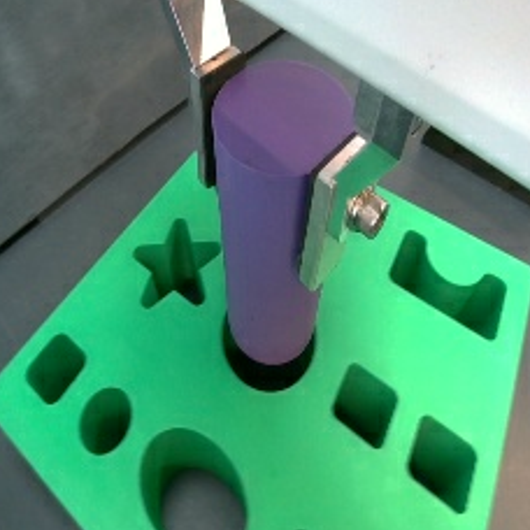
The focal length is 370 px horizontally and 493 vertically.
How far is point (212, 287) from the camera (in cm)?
21.9
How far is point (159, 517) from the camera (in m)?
0.199
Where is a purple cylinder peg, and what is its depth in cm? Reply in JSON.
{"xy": [275, 124], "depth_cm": 12.9}
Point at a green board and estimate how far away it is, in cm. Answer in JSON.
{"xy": [382, 461], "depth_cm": 17.0}
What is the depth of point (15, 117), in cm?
30.4
